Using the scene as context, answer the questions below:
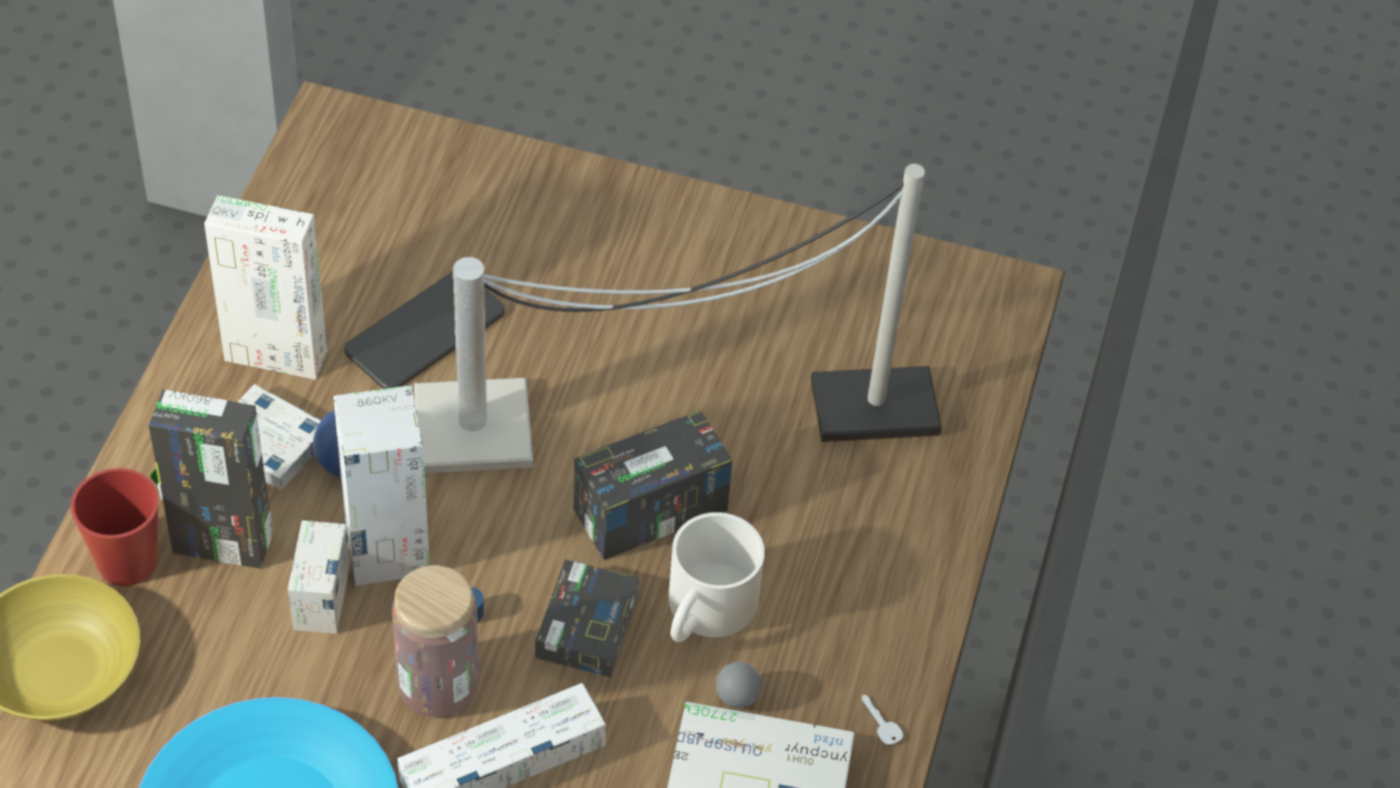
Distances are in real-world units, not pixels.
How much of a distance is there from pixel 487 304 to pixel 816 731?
571mm

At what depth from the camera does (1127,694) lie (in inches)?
128.51

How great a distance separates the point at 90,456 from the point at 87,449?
12mm

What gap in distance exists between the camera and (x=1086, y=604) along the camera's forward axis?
3.344 meters

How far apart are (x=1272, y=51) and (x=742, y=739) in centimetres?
208.8

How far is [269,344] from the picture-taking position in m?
2.476

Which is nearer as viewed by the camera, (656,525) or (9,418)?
(656,525)

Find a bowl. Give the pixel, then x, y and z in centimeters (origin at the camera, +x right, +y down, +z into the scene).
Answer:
(63, 646), at (-55.9, 22.2, 230.2)

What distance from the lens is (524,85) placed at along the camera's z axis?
3863 mm

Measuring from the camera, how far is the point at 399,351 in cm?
252.0

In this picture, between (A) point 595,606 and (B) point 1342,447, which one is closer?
(A) point 595,606

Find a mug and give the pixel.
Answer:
[715,576]

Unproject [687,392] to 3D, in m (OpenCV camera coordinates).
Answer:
(-0.012, -0.001, 2.517)

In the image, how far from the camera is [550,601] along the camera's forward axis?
7.629 feet

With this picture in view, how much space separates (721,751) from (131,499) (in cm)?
57.4

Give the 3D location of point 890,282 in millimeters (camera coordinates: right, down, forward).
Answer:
(172, -101, 2362)

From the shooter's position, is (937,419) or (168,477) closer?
(168,477)

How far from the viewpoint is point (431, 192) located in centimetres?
266.0

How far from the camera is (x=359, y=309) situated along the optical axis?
256.0cm
